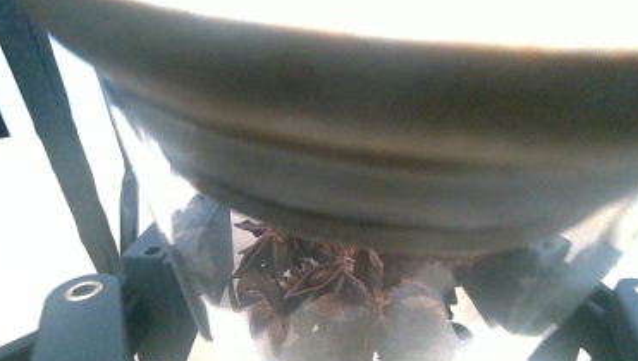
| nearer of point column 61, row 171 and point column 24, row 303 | point column 61, row 171 |
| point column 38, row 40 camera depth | 5.5 in |
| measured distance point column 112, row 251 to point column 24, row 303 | 3.4 in |
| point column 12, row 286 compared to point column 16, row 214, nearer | point column 12, row 286 |
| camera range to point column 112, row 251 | 8.0 in |
